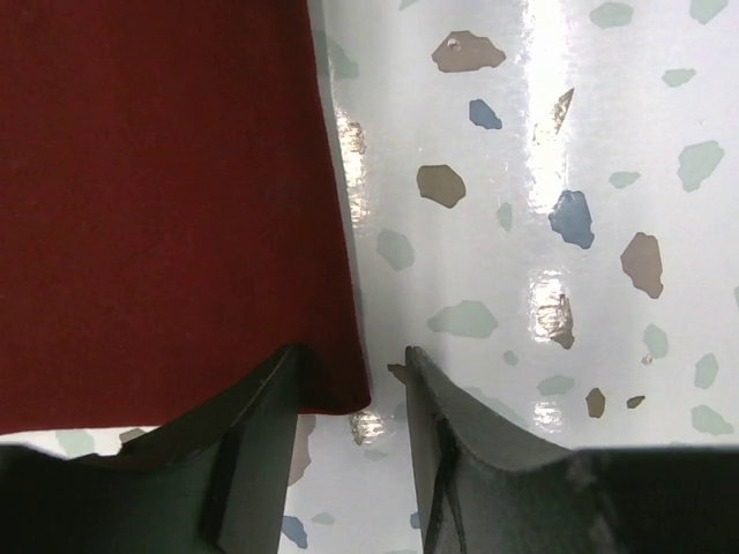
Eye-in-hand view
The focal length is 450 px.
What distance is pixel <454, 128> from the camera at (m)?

about 0.138 m

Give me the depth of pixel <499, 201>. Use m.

about 0.140 m

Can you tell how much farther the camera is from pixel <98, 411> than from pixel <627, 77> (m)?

about 0.033 m

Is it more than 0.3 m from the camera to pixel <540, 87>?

nope

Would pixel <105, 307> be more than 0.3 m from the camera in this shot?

nope

